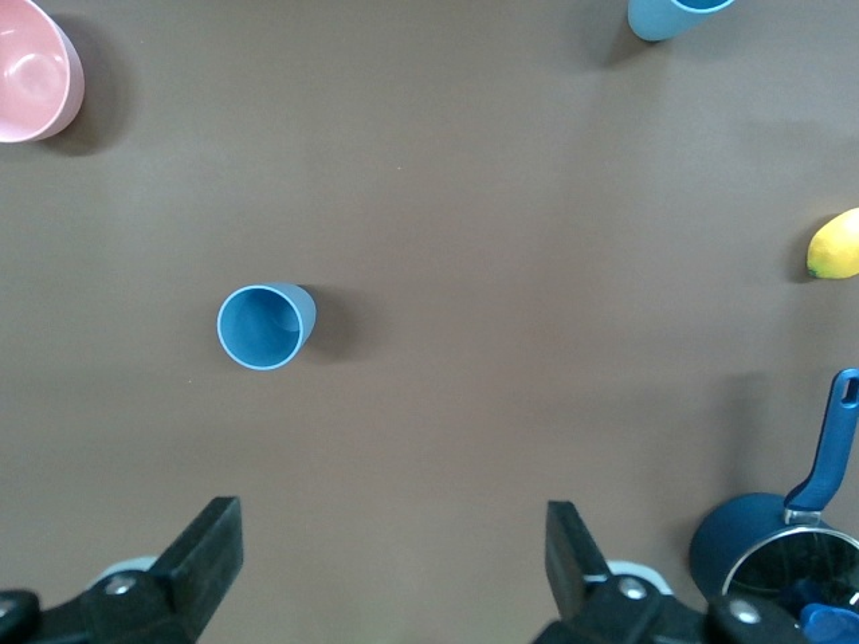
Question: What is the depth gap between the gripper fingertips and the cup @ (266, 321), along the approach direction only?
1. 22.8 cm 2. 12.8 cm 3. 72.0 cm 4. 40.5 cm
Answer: 4.

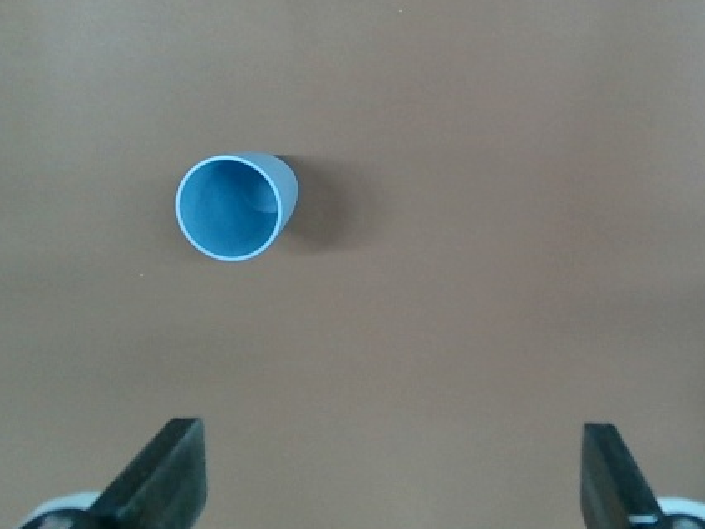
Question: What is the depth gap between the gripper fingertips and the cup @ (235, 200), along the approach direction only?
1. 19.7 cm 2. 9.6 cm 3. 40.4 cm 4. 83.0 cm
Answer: 3.

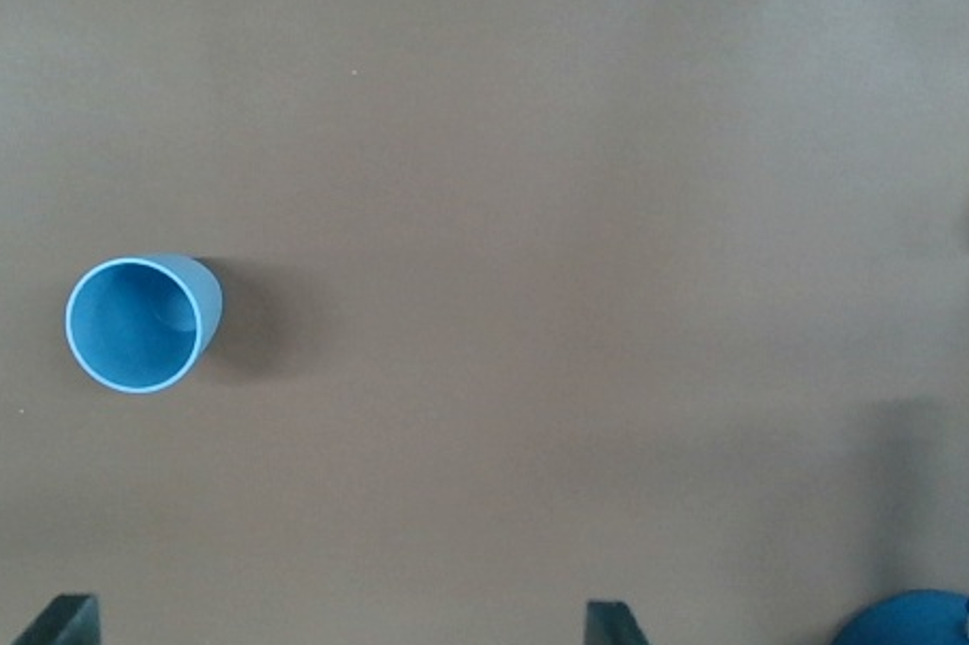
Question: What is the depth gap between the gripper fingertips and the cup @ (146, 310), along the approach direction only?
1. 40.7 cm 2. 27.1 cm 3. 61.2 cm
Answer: 1.

